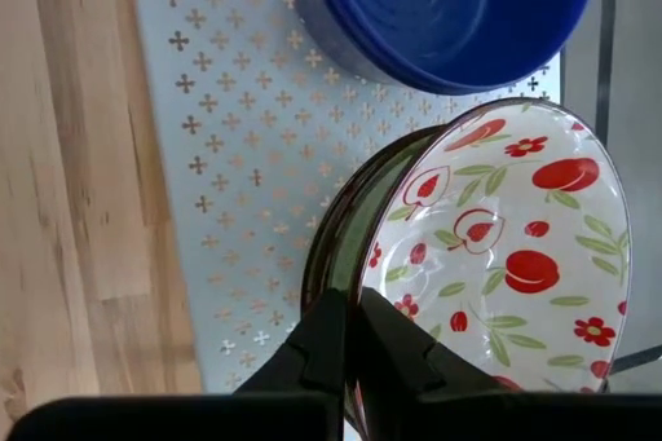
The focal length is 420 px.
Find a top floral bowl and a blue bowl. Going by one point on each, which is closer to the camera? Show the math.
Top floral bowl: pixel (501, 246), depth ≈ 16.4 cm
Blue bowl: pixel (454, 47), depth ≈ 19.1 cm
Comparison: 16.4 < 19.1
Closer: top floral bowl
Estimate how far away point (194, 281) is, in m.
0.177
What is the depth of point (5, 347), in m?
0.272
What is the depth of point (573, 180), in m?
0.145
